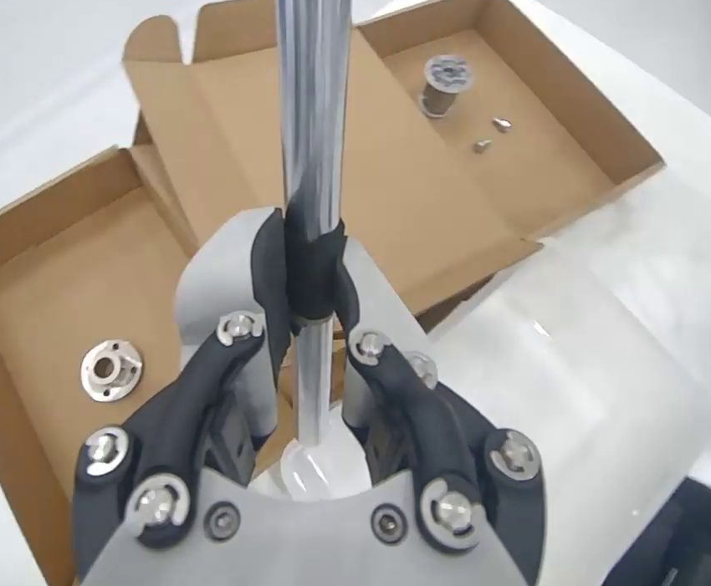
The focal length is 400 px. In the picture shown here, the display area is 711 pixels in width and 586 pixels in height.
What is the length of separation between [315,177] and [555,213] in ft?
1.49

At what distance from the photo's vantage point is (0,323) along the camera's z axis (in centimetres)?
34.6

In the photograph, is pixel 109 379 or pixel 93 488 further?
pixel 109 379

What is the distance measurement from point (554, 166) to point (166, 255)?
464 millimetres

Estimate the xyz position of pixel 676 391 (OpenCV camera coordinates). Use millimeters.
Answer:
(281, 86, 393)

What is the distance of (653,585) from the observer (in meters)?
0.72

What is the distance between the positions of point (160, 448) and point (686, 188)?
65.9cm

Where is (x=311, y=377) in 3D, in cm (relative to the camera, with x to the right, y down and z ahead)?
(-1.7, 3.2, 15.6)

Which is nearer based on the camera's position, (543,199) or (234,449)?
(234,449)

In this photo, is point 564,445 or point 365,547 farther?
point 564,445

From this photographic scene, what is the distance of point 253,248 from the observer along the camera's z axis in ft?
0.35

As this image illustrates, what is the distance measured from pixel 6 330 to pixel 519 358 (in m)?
0.52

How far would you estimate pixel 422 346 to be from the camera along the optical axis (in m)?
0.10

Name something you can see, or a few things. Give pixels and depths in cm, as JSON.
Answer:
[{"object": "round flange", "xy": [112, 369], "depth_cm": 36.0}, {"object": "long shiny metal rod", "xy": [313, 10], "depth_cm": 7.9}]

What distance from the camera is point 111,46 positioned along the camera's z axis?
1083mm

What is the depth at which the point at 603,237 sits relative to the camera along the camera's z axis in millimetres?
492

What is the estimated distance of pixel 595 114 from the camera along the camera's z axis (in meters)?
0.48

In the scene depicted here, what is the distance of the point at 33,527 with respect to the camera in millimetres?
273
